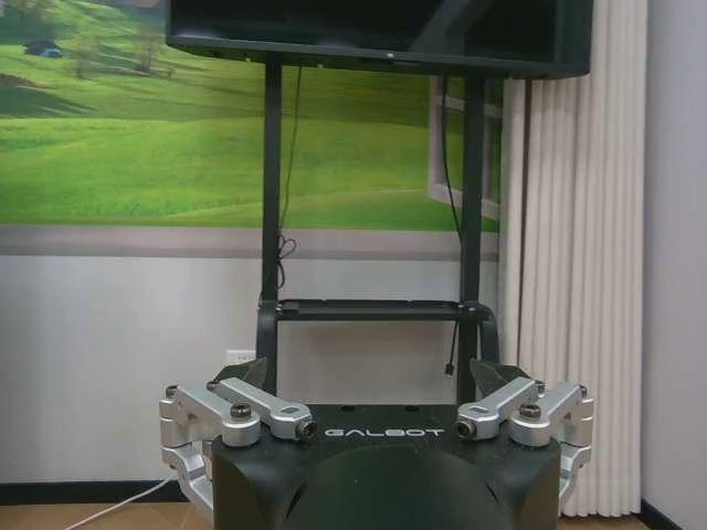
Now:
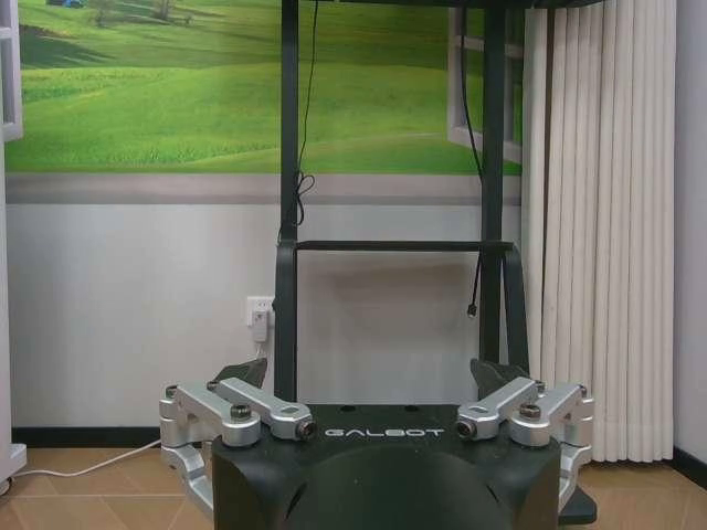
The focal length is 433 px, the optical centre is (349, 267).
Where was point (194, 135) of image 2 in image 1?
[175, 188]
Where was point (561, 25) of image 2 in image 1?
[538, 95]
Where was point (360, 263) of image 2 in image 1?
[340, 317]
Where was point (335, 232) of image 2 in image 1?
[316, 286]
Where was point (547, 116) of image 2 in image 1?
[524, 181]
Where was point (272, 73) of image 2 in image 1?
[254, 127]
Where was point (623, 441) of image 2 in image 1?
[593, 495]
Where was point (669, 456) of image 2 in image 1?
[637, 509]
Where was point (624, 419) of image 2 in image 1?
[594, 474]
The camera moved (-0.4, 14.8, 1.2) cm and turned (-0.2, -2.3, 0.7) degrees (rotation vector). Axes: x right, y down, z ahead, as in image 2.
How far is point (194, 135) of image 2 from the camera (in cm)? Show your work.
Same point in image 1: (175, 188)
Lens distortion: small
Without the rotation = (175, 188) rotated by (0.2, 2.3, -0.7) degrees = (194, 190)
Shift in y = 190 - 135 = 55 px
Pixels from centre = 190 - 267 = -77 px
Depth = (focal length × move down - pixels from centre × move ahead) / shift = (433 × 14.8 - (-77) × 1.2) / 55 = (6408.4 - (-92.4)) / 55 = 6500.8 / 55 = 118.2 cm
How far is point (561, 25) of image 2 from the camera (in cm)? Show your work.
Same point in image 1: (538, 95)
Lens distortion: small
Without the rotation = (538, 95) rotated by (0.2, 2.3, -0.7) degrees = (557, 88)
Shift in y = 88 - 25 = 63 px
Pixels from centre = 88 - 267 = -179 px
Depth = (focal length × move down - pixels from centre × move ahead) / shift = (433 × 14.8 - (-179) × 1.2) / 63 = (6408.4 - (-214.8)) / 63 = 6623.2 / 63 = 105.1 cm
